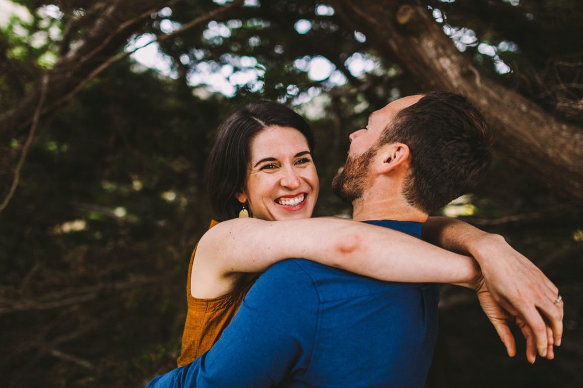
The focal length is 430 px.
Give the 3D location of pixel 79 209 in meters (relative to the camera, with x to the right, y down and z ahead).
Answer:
(-2.68, 0.20, 5.42)

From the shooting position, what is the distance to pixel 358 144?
2000 millimetres

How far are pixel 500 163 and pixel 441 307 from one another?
1.60m

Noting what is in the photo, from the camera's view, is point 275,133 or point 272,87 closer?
point 275,133

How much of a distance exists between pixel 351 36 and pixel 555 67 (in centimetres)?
245

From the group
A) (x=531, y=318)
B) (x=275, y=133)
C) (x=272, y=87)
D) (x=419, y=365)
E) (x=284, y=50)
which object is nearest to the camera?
(x=531, y=318)

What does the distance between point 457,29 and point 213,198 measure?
2.23m

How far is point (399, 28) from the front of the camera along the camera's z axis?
270 cm

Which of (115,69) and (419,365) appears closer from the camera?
(419,365)

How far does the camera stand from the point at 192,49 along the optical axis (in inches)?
182

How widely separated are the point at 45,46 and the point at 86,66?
4.44ft

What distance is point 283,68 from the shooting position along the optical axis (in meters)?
3.24

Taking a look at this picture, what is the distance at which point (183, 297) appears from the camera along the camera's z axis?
154 inches

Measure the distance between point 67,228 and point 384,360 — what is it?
551 centimetres

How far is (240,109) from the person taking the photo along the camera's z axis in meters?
2.43

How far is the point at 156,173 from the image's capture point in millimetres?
4861

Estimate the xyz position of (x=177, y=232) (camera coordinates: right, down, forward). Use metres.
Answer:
(-1.22, 0.41, 4.58)

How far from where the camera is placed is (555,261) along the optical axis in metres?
3.64

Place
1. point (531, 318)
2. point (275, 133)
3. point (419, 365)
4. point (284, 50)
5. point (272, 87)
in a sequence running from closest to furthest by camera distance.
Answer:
point (531, 318) → point (419, 365) → point (275, 133) → point (272, 87) → point (284, 50)

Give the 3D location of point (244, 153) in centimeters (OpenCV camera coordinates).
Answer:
(-25, -21, 227)

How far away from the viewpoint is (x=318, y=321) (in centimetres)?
140

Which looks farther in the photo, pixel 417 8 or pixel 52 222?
pixel 52 222

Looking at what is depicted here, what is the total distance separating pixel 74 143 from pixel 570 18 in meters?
4.94
